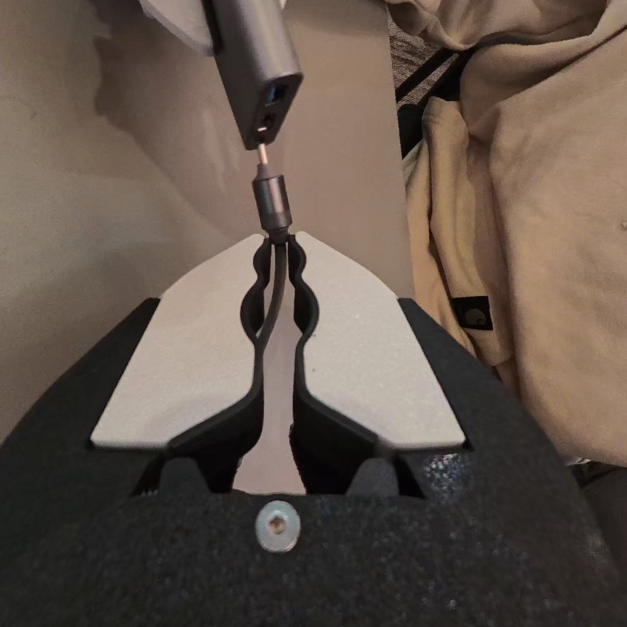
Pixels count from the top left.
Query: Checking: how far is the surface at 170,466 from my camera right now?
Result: approx. 6.1 cm
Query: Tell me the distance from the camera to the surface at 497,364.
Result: approx. 39.3 cm
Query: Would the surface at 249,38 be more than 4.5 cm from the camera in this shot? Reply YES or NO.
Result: YES
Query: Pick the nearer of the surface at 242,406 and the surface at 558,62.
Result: the surface at 242,406
